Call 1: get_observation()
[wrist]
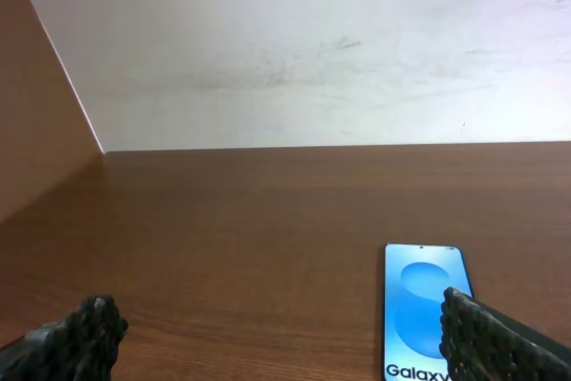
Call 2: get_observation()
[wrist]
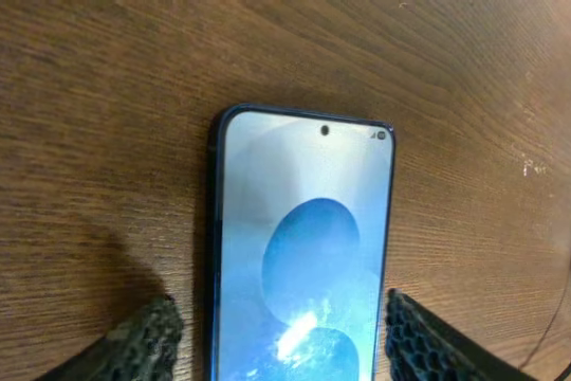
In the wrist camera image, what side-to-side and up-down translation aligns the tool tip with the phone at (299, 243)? Right: 0.6 centimetres and up: 0.6 centimetres.
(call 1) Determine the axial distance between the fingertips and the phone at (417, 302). 15.1 centimetres.
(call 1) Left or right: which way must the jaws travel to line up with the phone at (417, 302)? Right.
